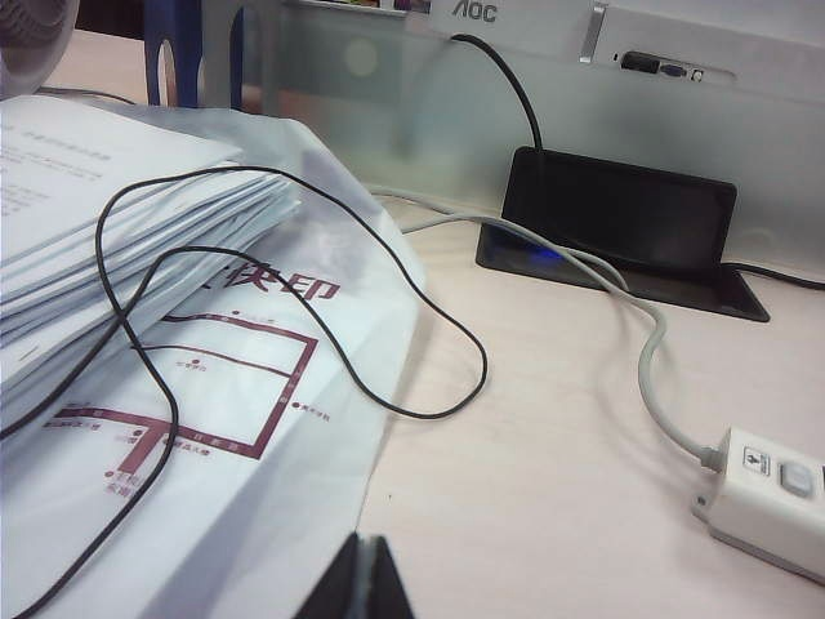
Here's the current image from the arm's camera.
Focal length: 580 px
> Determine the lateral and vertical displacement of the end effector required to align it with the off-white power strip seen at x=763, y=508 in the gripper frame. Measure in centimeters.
17 cm right and 14 cm down
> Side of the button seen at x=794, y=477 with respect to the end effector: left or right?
right
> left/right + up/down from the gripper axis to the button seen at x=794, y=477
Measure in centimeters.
19 cm right and 13 cm down
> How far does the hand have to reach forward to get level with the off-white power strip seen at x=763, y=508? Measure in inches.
5 in
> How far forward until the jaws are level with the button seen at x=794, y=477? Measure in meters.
0.15 m
